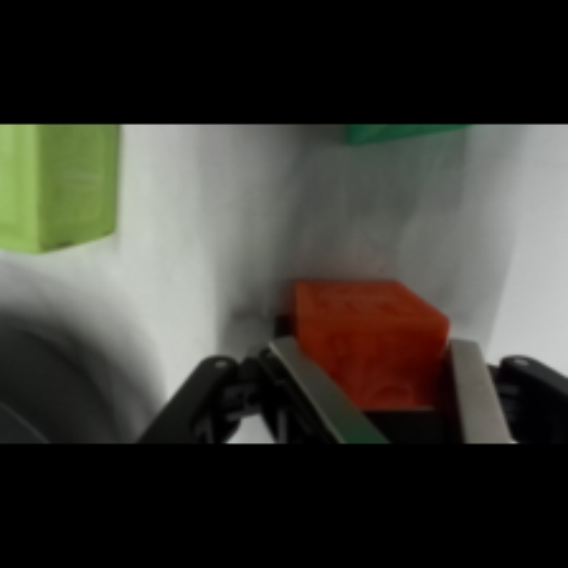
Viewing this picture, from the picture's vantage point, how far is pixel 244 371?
108 millimetres

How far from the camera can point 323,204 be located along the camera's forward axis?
144 millimetres

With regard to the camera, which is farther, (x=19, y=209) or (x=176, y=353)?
(x=176, y=353)

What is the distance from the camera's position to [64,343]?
0.528ft

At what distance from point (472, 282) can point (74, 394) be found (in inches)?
7.60

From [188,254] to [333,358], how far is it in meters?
0.09

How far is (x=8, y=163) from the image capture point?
95 millimetres

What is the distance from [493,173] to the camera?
0.466ft

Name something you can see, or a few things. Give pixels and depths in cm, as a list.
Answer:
- yellow-green cube (57, 183): 10.4 cm
- red cube (371, 341): 10.8 cm

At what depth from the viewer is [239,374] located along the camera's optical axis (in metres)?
0.11

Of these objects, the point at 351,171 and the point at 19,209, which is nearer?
the point at 19,209

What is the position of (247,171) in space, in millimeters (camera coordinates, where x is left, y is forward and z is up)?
(17, 140, 53)

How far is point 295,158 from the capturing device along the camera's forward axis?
13.9 cm

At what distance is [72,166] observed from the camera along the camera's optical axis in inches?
4.31

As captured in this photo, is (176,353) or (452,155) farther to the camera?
(176,353)

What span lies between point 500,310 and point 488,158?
76mm

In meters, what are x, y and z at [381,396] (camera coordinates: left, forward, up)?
(-0.036, 0.114, -0.041)

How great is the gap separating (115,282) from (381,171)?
139 mm
